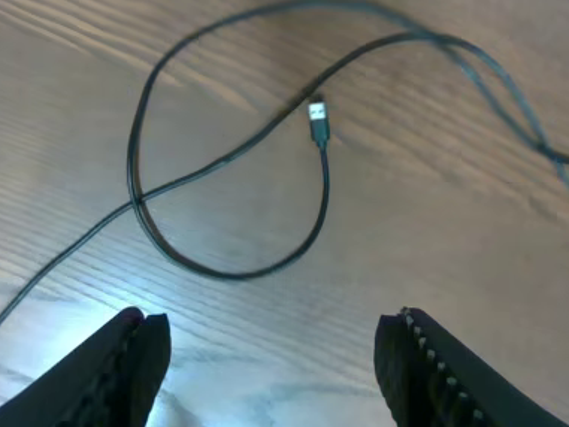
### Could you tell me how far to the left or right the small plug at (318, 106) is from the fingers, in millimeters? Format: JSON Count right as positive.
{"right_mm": 35}

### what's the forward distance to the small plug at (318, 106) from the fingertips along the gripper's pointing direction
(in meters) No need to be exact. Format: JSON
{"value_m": 0.29}

